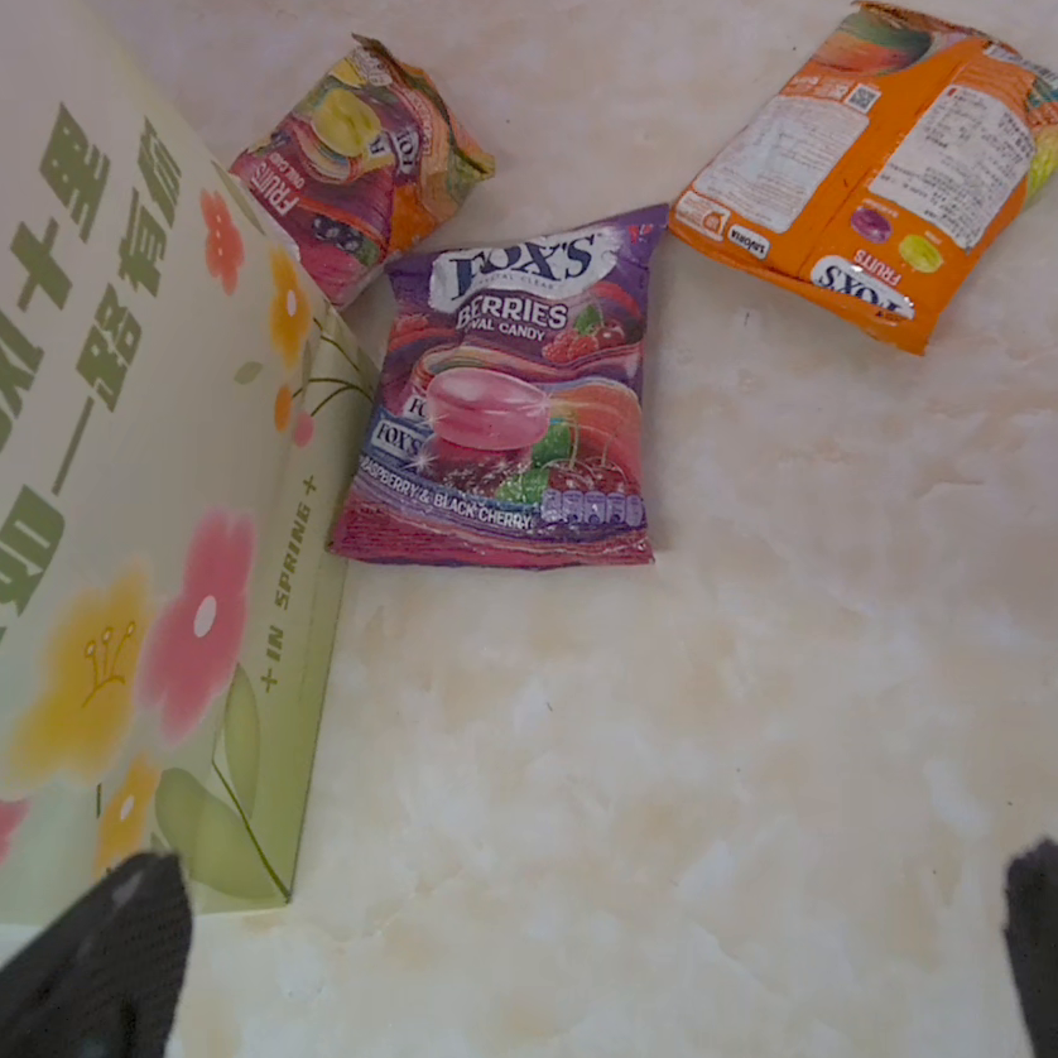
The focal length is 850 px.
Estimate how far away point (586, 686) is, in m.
0.326
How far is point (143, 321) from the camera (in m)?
0.214
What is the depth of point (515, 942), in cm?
29.5
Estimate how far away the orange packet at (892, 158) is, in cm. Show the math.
Actual size ≈ 14.1 cm
Edge pixels: (788, 289), (990, 36)
Apparent size = √((990 - 788)² + (289 - 36)²) = 324 px
Distance from the camera = focal length · actual size / apparent size = 850 · 14.1 / 324 = 37.0 cm
